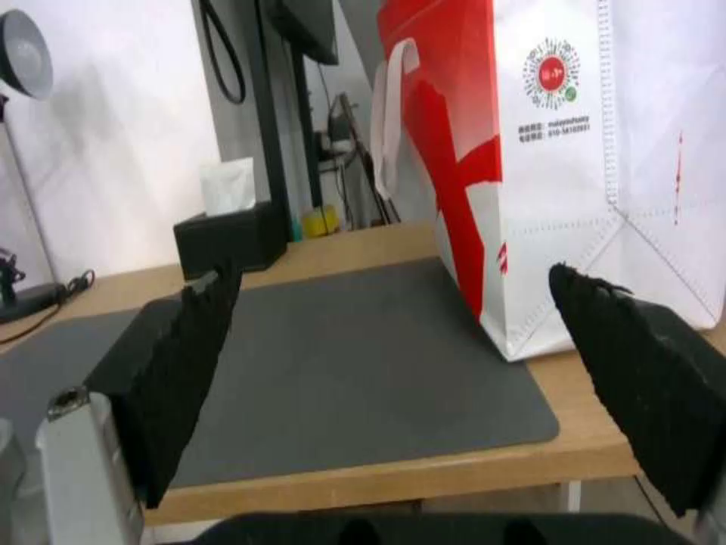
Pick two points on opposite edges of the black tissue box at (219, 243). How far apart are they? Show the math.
Real size ≈ 23.4 cm
Opposite edges: (178, 252), (287, 231)
Size in the image = √((287 − 178)² + (252 − 231)²) = 111 px
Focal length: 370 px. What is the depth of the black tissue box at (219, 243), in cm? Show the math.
Depth = focal length × real size / size in the image = 370 × 23.4 / 111 = 78.0 cm
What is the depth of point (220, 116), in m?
0.93
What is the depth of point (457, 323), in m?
0.45
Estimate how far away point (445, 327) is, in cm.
44.8
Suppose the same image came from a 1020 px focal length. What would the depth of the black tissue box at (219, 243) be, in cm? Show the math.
Depth = focal length × real size / size in the image = 1020 × 23.4 / 111 = 215.0 cm
